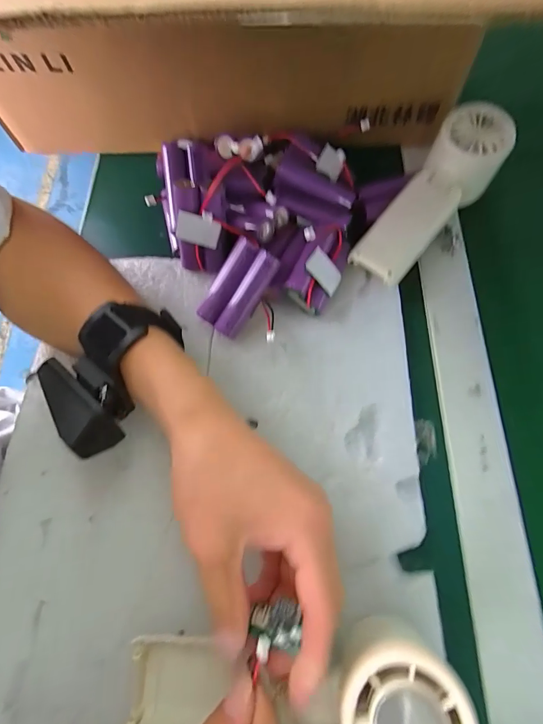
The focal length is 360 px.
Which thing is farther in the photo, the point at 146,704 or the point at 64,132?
the point at 64,132

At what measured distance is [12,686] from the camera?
201 mm

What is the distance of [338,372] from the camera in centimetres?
26.0

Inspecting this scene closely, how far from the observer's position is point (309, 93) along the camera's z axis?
11.05 inches

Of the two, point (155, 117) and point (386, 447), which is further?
point (155, 117)

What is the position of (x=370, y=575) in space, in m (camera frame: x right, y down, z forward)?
(0.059, 0.127, 0.214)

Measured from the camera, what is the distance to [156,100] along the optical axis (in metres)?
0.299

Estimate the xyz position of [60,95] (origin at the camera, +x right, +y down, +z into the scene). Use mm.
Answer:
(-179, -226, 302)

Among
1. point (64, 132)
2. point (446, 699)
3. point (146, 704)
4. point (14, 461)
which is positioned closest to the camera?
point (446, 699)

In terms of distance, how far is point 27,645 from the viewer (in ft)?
0.680

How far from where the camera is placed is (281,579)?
19.7 centimetres

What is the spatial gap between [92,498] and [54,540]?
3.1 centimetres

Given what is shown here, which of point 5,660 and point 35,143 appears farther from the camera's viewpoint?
point 35,143

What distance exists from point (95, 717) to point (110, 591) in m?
0.058

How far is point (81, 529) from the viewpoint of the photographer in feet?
0.761

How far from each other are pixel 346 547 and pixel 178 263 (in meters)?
0.246

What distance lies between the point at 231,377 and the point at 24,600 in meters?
0.184

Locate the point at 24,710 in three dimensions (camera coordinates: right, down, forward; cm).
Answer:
(-13.5, 19.2, 19.9)

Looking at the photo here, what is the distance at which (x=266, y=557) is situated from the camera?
0.204m

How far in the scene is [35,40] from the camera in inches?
10.04

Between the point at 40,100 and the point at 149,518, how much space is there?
0.356 m

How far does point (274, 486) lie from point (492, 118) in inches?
12.67

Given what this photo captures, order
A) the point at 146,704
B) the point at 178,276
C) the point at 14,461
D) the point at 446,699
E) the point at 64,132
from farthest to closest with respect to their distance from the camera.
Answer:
the point at 64,132, the point at 178,276, the point at 14,461, the point at 146,704, the point at 446,699
